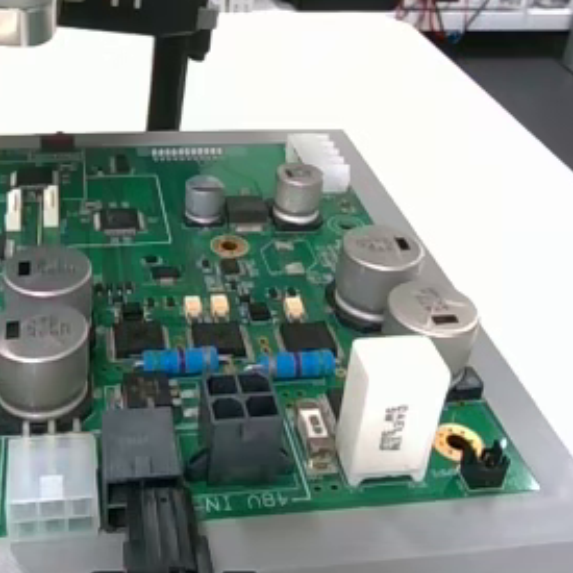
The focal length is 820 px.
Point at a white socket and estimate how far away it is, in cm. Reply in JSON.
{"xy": [51, 482], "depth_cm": 12.8}
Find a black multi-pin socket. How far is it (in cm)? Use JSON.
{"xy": [240, 419], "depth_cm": 13.4}
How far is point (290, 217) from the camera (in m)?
0.210
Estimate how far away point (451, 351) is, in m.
0.155
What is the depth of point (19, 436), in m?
0.142
